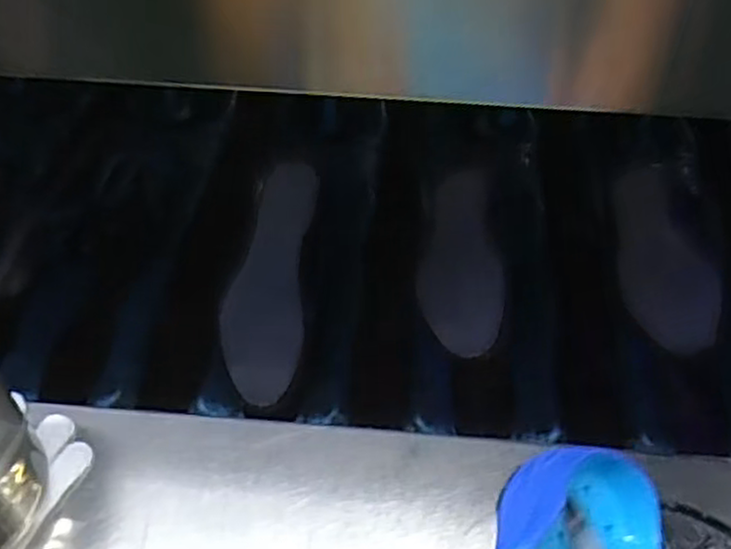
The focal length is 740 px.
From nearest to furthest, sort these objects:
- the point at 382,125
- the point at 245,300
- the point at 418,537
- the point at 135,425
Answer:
the point at 418,537 → the point at 135,425 → the point at 245,300 → the point at 382,125

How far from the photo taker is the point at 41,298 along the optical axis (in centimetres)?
67.8

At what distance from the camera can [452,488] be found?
21.36 inches

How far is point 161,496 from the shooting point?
0.541m

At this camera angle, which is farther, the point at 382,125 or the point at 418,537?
the point at 382,125

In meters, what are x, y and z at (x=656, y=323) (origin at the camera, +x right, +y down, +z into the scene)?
(0.245, 0.041, 0.622)

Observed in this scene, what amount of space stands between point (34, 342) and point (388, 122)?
482mm

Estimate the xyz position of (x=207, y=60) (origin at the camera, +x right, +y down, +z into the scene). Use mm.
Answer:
(-223, -302, 1044)

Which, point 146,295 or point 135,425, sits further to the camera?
point 146,295

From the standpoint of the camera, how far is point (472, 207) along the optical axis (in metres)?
0.722

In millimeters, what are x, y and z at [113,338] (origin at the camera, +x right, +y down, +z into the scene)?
(-236, 60, 691)

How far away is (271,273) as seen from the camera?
68.1 centimetres

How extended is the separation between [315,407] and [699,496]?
310mm

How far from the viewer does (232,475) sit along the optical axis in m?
0.550

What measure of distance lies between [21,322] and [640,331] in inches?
21.53

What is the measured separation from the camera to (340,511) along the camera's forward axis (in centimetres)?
53.4

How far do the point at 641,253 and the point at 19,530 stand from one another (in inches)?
21.56

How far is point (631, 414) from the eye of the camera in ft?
2.055

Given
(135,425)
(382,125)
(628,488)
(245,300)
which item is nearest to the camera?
(628,488)

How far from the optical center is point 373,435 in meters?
0.575

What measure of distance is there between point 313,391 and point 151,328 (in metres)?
0.180

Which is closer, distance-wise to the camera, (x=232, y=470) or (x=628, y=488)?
(x=628, y=488)

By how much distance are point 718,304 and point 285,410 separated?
0.373m
